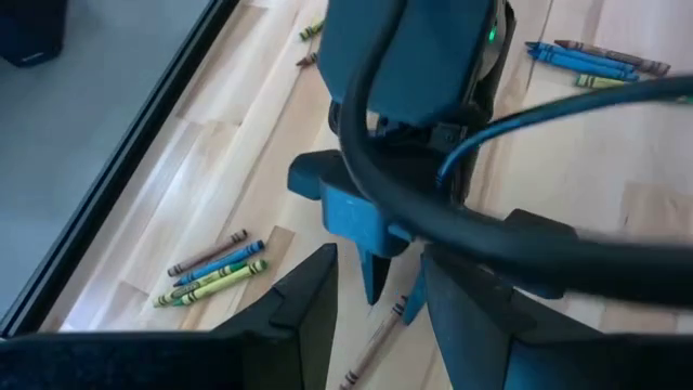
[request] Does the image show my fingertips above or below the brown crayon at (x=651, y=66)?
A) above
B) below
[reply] B)
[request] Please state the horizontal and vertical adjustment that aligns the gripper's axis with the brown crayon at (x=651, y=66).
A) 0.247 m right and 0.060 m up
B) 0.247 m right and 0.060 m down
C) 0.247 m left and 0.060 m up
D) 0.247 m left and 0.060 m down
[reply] A)
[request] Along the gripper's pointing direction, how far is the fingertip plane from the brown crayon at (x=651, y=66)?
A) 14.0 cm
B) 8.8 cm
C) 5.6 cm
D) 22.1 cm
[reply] D)
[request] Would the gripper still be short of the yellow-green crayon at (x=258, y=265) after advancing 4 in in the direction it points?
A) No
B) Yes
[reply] B)
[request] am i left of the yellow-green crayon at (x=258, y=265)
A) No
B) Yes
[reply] A)
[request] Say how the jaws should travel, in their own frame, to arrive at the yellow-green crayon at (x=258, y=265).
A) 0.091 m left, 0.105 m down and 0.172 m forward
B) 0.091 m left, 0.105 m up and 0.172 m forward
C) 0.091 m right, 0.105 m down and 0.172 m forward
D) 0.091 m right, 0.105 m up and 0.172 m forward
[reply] A)
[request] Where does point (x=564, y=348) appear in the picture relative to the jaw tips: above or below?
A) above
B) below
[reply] B)
